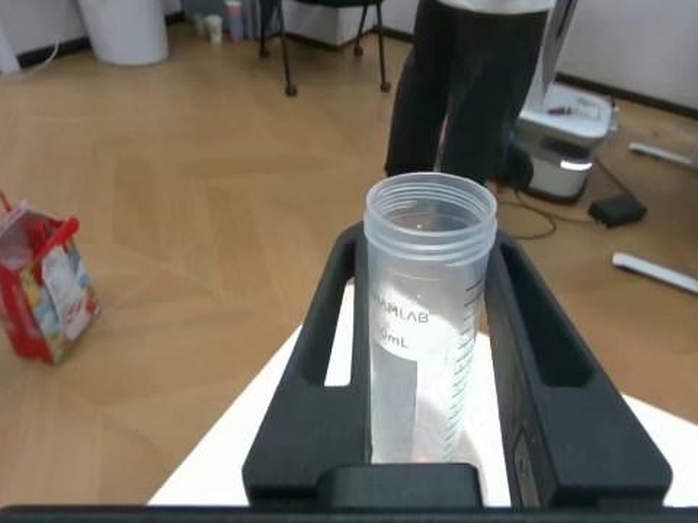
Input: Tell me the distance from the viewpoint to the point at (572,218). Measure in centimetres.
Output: Roughly 165.2 cm
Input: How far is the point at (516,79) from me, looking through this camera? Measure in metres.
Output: Roughly 1.054 m
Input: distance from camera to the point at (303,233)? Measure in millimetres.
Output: Roughly 1489 mm
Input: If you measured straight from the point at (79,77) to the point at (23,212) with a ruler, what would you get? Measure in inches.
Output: Roughly 59.2 in
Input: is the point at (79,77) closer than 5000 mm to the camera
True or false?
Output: True
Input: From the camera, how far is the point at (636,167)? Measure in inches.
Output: Roughly 77.8 in
